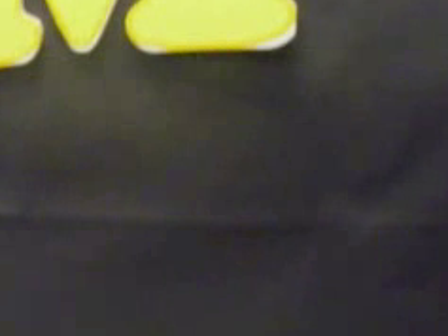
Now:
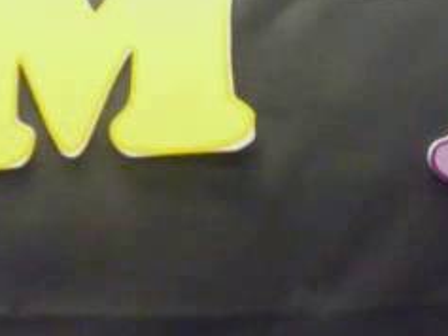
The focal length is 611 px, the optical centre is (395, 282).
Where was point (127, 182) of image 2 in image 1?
[147, 80]
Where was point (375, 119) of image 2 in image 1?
[443, 18]
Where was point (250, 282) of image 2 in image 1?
[283, 195]
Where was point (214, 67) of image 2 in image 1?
out of view
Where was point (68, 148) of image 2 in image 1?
[80, 42]
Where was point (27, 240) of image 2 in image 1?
[38, 140]
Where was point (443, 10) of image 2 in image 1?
out of view
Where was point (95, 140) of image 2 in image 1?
[109, 34]
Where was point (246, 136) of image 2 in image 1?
[286, 32]
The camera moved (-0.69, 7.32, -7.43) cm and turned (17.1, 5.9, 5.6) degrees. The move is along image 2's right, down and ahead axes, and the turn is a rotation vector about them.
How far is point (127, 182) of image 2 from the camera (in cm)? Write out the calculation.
Same point in image 1: (147, 80)
Lens distortion: too large to triangulate
Depth by eye ≈ 51.5 cm
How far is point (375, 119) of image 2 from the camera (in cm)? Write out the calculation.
Same point in image 1: (443, 18)
Lens distortion: too large to triangulate
Depth by eye ≈ 51.9 cm
